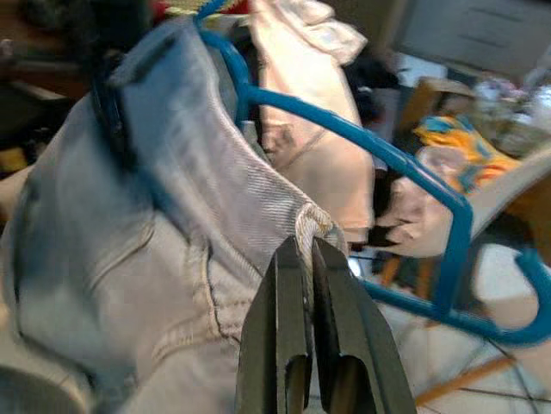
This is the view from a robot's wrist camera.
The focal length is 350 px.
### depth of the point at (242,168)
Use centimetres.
12.1

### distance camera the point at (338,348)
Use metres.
0.070

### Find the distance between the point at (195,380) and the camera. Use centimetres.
11.6

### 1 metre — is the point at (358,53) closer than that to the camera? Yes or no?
Yes

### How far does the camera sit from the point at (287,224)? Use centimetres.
11.2

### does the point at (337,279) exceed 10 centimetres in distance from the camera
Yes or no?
No

